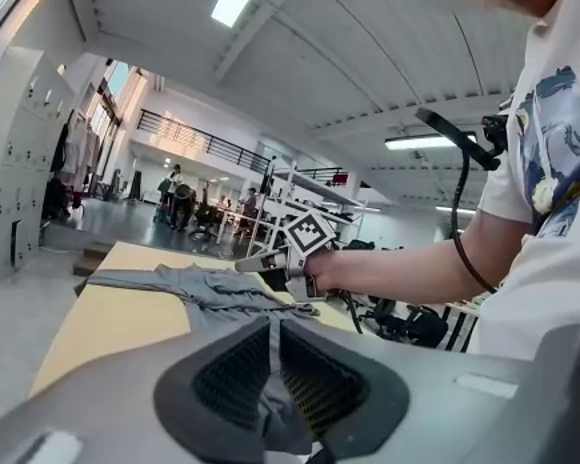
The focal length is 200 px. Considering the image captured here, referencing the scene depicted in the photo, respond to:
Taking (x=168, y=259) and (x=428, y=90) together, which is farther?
(x=428, y=90)

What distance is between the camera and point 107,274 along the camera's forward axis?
51.6 cm

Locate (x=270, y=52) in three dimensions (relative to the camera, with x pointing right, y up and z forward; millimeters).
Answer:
(-180, 1987, 1746)

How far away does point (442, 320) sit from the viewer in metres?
1.758

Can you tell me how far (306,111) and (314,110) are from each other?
15.7 centimetres

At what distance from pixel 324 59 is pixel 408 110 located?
46.14 inches

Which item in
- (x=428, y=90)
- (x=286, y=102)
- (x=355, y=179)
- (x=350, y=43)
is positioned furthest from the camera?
(x=355, y=179)

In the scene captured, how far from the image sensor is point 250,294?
811 mm

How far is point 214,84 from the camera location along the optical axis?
91.58 inches

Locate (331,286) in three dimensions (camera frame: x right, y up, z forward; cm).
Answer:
(7.6, -9.8, 36.1)

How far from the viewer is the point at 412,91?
176.9cm

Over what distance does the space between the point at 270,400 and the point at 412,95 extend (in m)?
2.800

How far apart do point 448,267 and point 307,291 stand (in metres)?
0.244

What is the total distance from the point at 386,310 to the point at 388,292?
2.001 meters

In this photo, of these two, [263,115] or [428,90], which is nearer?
[428,90]

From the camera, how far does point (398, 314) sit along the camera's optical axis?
76.21 inches

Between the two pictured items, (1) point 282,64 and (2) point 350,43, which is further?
(1) point 282,64

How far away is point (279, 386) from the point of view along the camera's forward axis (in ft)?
1.203

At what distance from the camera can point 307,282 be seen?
36.1 cm

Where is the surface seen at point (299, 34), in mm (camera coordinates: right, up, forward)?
(133, 1853, 1403)

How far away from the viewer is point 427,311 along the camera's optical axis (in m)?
1.820

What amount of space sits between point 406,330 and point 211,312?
81.50 inches

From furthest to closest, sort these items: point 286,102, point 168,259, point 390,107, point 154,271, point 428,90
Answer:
point 286,102
point 390,107
point 428,90
point 168,259
point 154,271
